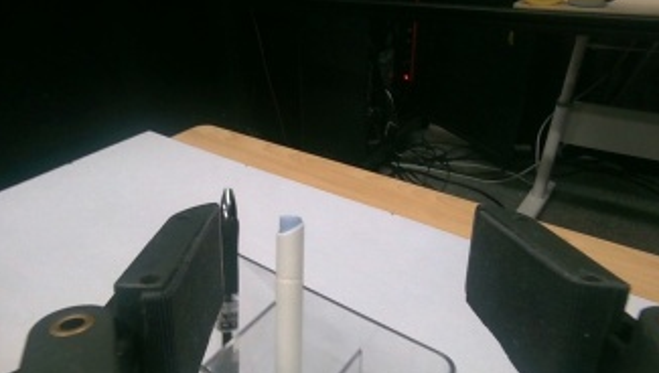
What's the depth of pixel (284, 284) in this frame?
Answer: 7.8in.
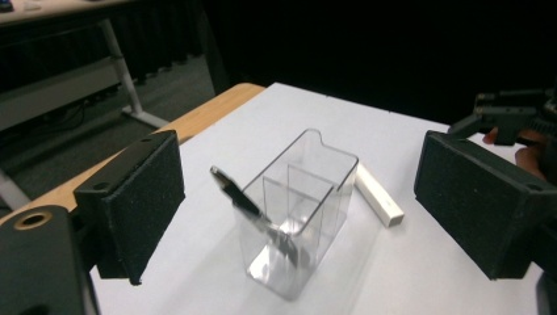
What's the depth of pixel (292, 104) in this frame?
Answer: 22.0in.
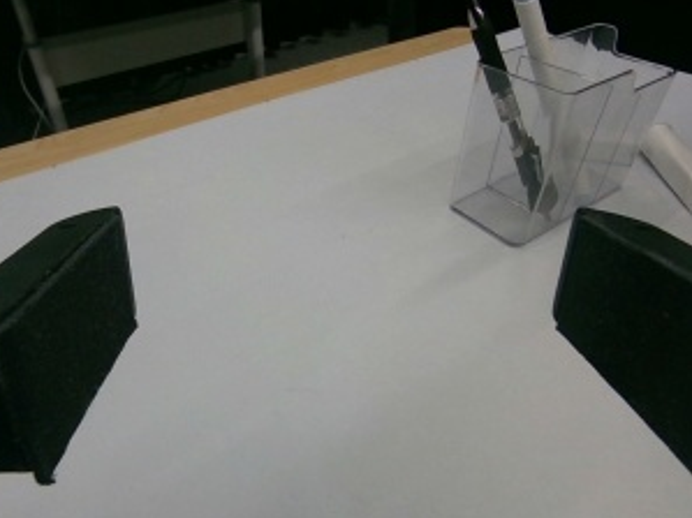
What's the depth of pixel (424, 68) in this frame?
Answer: 22.1in.
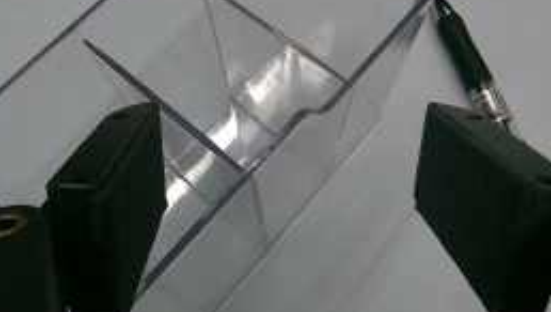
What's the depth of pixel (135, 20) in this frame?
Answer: 5.3in.
